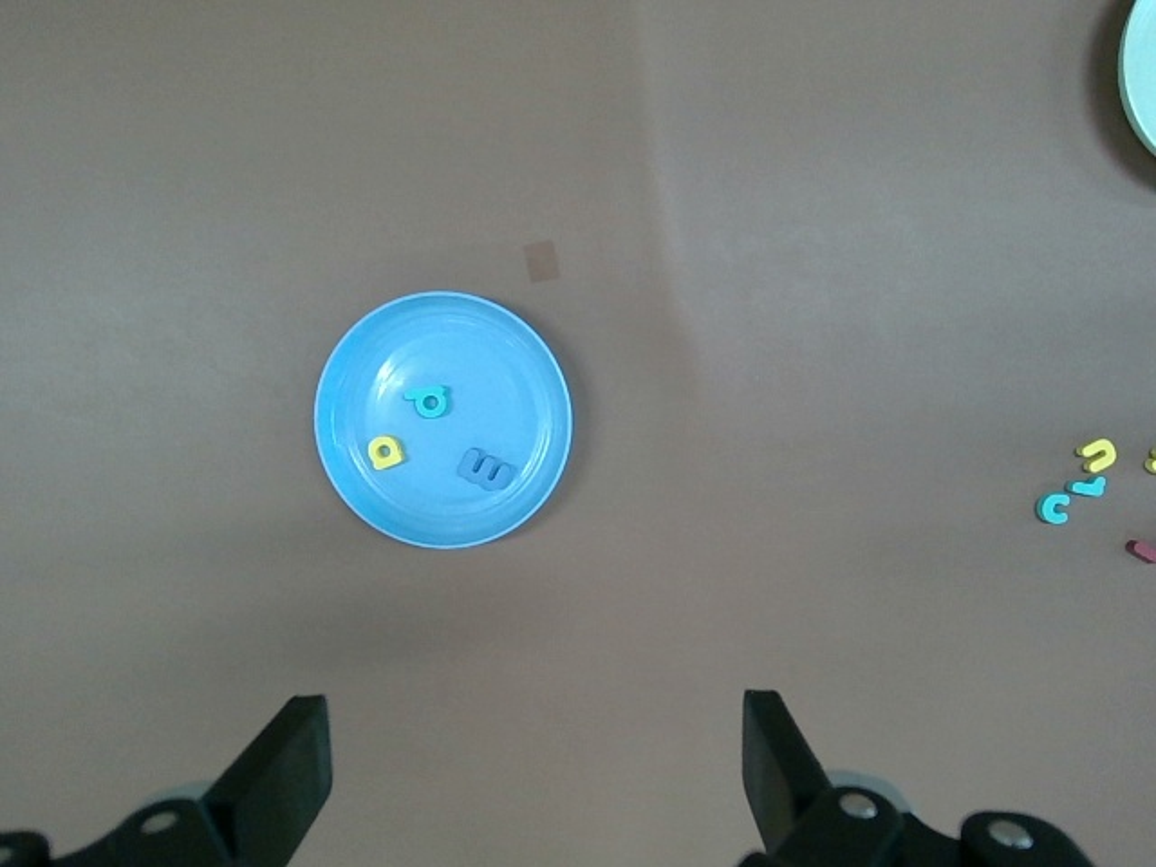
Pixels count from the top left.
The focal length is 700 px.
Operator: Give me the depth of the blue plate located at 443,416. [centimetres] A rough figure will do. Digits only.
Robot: 56
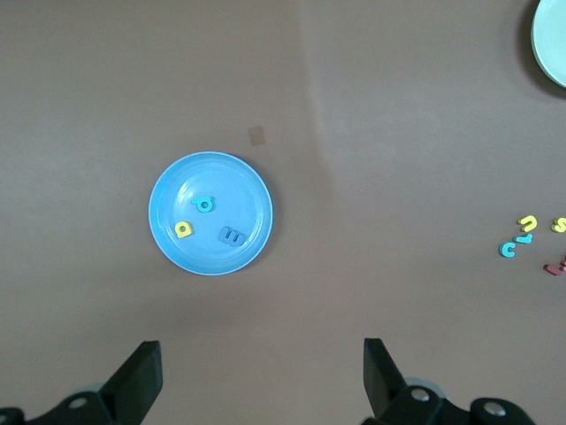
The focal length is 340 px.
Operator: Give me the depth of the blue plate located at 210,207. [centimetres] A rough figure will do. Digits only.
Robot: 56
